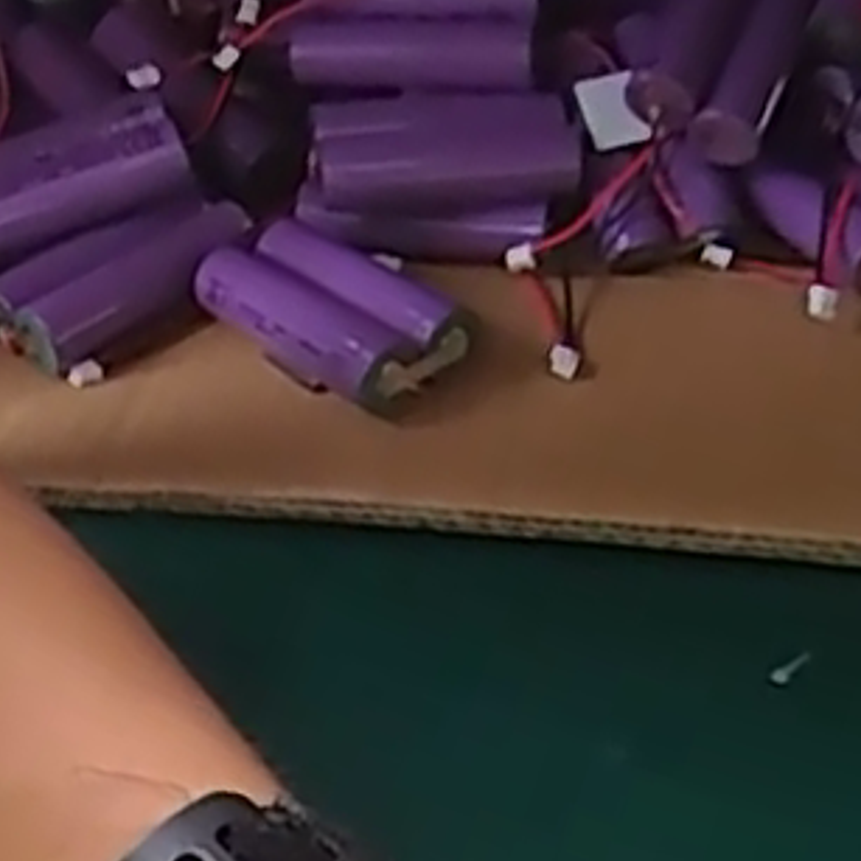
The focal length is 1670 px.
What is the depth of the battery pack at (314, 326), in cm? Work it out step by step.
Edge pixels: (210, 252), (443, 372)
Physical size: about 6.3 cm
Size in pixels = sqrt((443 - 210)^2 + (372 - 252)^2) = 262 px
Distance = focal length * physical size / size in pixels = 1670 * 6.3 / 262 = 40.2 cm
